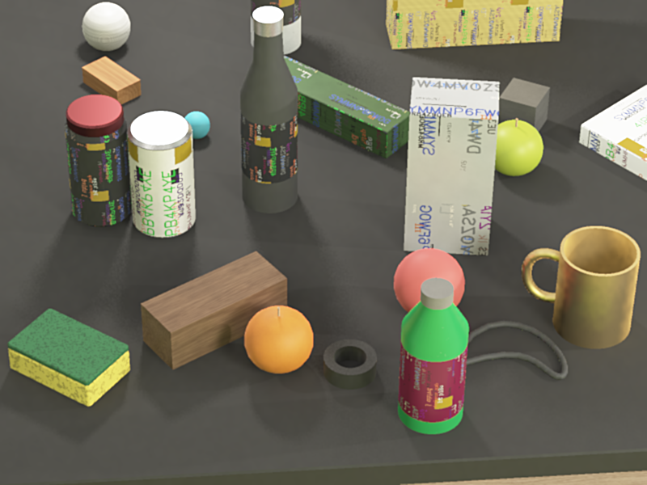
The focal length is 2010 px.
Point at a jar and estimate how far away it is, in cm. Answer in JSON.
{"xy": [98, 160], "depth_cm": 206.6}
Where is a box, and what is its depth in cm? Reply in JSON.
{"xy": [450, 165], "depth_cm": 202.6}
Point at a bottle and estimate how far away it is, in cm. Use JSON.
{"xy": [268, 120], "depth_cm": 207.3}
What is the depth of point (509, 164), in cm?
217.3
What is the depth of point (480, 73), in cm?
236.0
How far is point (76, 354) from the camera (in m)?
1.923
